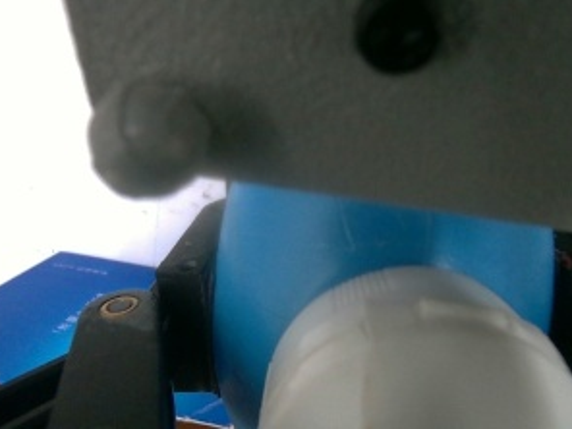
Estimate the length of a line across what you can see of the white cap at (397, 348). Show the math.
Real size ≈ 3.6 cm
Endpoints: (277, 348), (555, 348)
Size in pixels = 555 - 277 = 278 px
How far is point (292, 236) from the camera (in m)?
0.067
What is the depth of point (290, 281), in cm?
6.6
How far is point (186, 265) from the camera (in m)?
0.077
